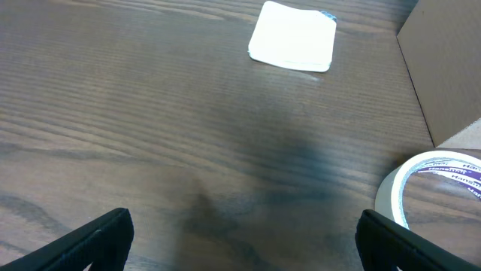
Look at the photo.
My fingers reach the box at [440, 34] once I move 15.8 centimetres to the right, 6.0 centimetres up and 13.8 centimetres forward.
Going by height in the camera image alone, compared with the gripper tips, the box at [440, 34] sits higher.
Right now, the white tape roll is 16.5 centimetres from the gripper tips.
